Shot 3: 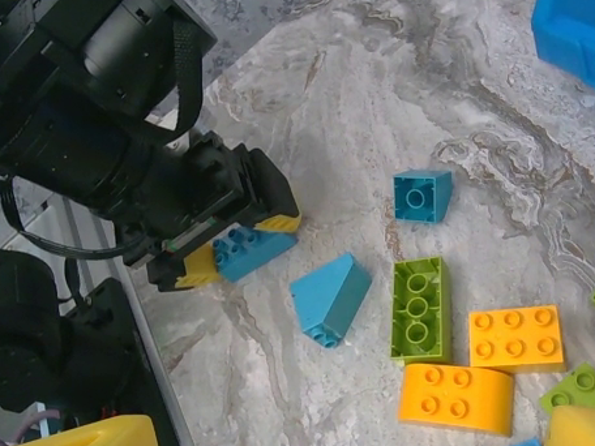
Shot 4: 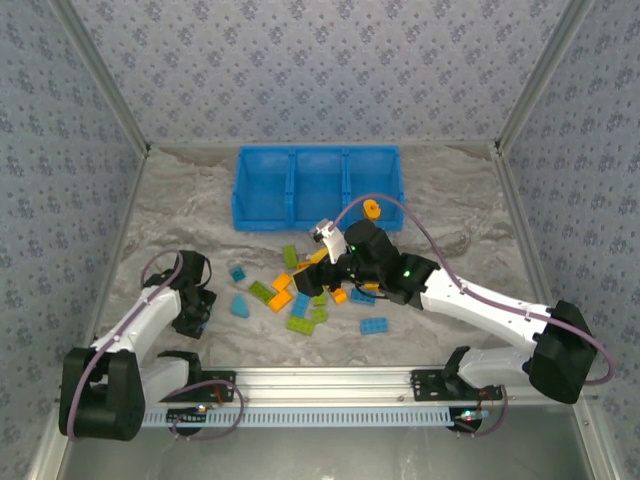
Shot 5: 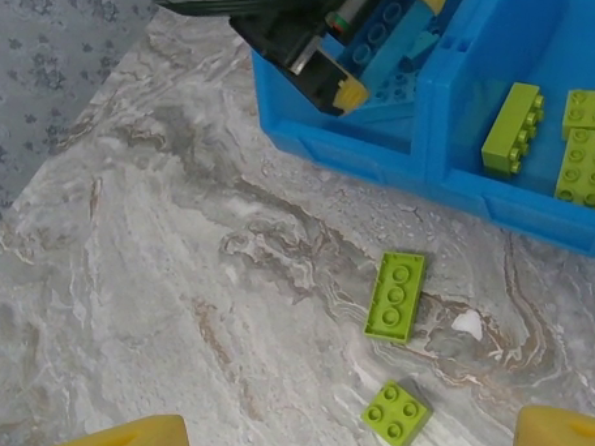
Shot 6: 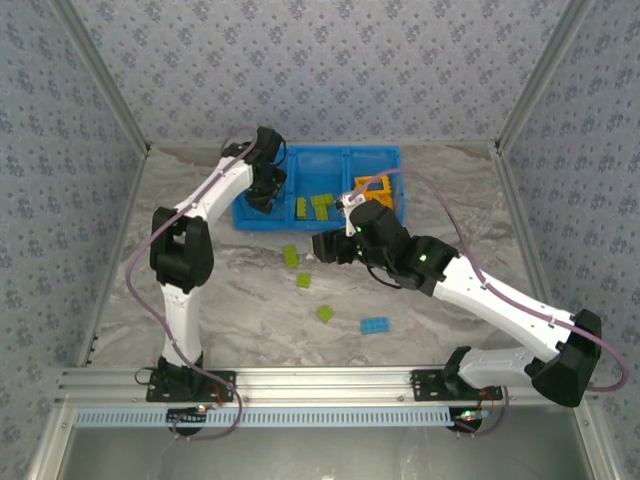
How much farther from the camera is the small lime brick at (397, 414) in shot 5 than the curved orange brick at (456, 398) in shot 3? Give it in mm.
45 mm.
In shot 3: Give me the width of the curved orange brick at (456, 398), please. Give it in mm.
31 mm.
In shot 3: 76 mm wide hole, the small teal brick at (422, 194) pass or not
Yep.
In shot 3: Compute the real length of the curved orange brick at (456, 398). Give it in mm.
60 mm.
